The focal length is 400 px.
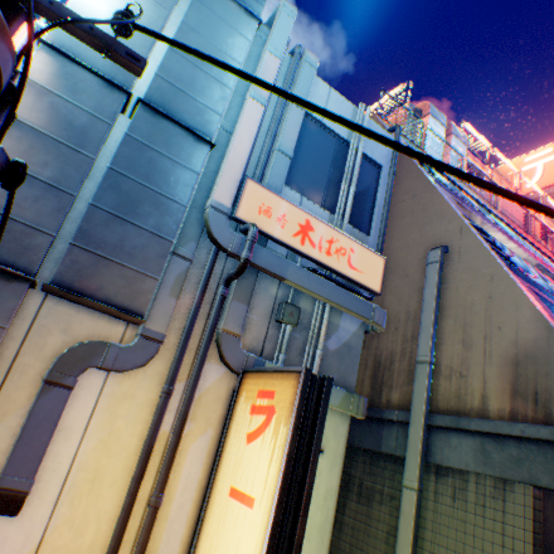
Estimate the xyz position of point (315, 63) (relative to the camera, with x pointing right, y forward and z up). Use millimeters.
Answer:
(682, 7131, 3817)

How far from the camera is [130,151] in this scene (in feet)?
15.5

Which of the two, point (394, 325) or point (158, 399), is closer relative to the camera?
point (158, 399)

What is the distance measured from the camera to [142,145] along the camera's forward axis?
15.8ft

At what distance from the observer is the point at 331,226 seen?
646 cm

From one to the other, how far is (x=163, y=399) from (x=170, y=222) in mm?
2077

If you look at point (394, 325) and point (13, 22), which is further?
point (394, 325)

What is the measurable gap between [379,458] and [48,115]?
761 cm

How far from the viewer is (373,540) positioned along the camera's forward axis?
7.14 m

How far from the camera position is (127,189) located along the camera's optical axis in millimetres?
4611

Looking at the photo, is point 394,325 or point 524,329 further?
point 394,325

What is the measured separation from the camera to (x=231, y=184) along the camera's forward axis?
5.48m

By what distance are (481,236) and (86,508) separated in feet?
28.2

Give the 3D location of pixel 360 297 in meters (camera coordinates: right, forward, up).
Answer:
(1.32, 6.39, -0.32)

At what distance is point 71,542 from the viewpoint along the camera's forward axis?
4.09 meters

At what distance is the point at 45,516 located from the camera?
4.01m

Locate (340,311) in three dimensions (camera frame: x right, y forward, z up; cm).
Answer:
(104, 662, -56)

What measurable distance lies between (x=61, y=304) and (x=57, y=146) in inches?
67.3

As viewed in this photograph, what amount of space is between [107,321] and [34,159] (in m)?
1.90

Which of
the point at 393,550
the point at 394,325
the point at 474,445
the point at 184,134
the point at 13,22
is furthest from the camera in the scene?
the point at 394,325

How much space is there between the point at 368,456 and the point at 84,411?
5.64 m

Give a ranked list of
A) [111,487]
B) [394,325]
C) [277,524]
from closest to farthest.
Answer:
[277,524] < [111,487] < [394,325]

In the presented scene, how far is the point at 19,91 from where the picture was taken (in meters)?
1.30
